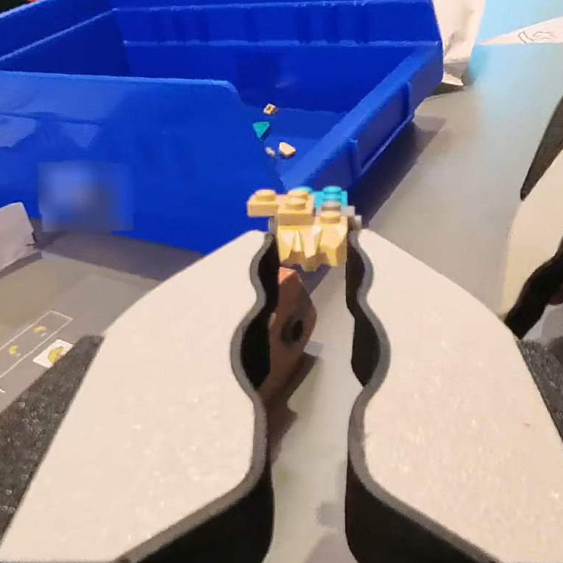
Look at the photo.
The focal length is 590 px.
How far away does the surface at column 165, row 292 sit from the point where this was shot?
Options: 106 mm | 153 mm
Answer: 106 mm
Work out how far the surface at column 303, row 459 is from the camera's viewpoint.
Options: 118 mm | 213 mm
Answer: 213 mm
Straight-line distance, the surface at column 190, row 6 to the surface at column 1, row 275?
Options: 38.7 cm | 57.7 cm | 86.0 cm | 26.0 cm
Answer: 26.0 cm
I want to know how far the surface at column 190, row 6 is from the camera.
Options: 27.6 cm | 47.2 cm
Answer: 47.2 cm
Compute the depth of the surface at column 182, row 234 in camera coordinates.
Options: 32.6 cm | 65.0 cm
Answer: 32.6 cm
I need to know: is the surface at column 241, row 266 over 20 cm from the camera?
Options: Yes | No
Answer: No
